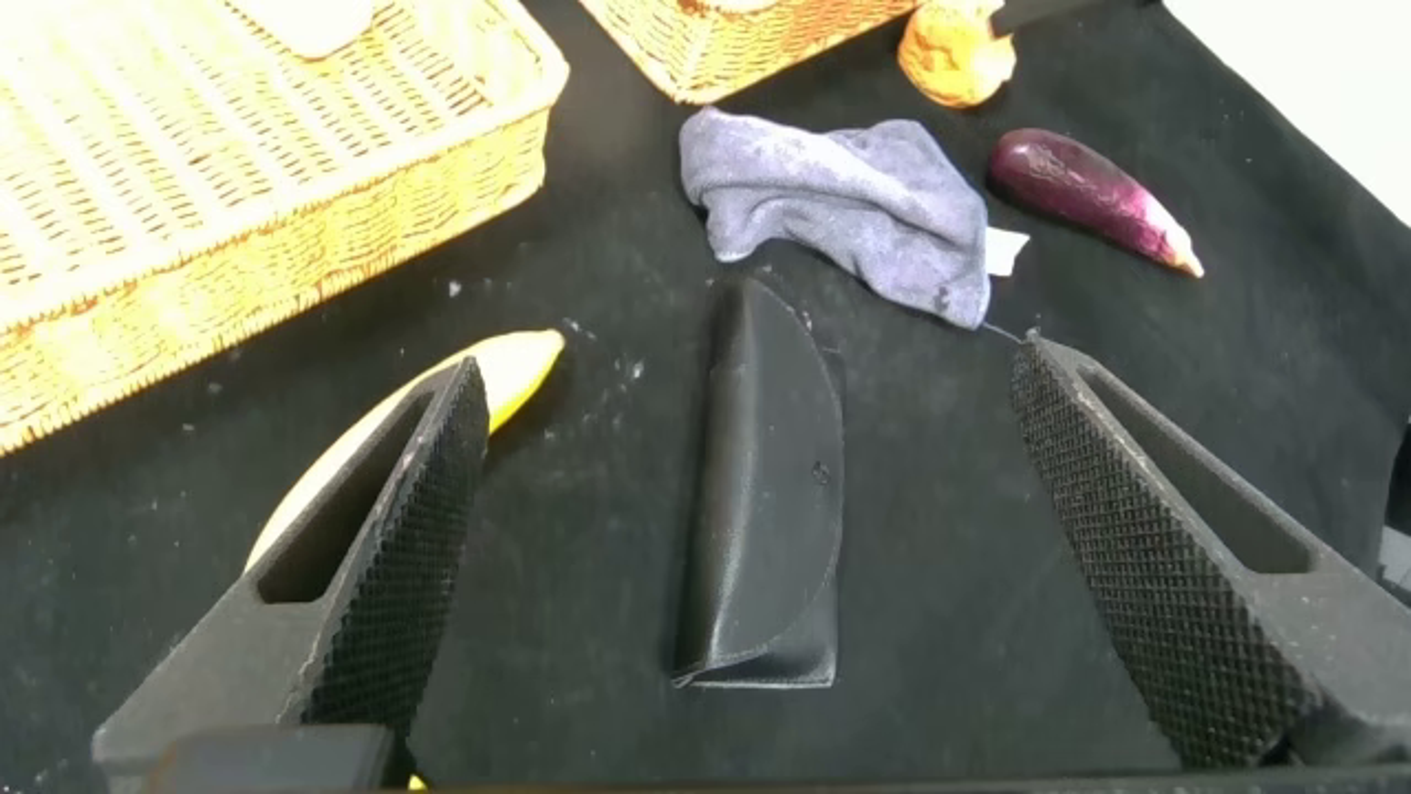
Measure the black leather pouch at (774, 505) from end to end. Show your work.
Real size ≈ 16.2 cm
Edges: (752, 687), (798, 317)
Apparent size = √((798 − 752)² + (687 − 317)²) = 373 px
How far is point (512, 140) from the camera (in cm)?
31.6
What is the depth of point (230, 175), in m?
0.309
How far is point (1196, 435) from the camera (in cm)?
42.7
